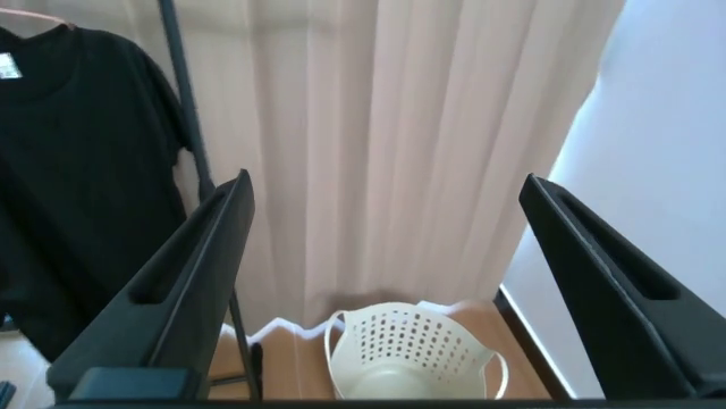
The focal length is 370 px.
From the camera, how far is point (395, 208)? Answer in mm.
roughly 1039 mm
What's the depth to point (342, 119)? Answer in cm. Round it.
roughly 83 cm
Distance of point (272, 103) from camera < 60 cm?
no
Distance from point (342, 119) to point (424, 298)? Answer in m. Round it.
roughly 0.80 m
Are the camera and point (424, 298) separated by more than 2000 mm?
no
